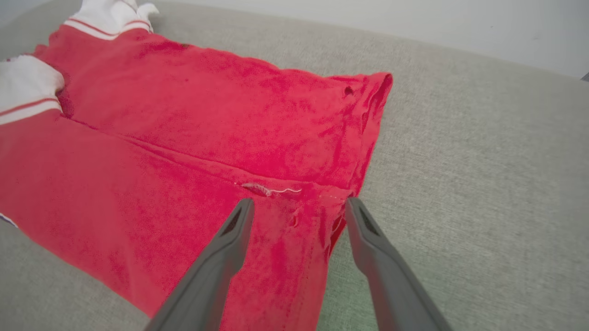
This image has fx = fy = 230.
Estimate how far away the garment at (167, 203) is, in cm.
19.4
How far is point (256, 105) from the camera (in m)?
0.202
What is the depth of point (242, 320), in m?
0.127
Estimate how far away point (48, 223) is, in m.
0.162
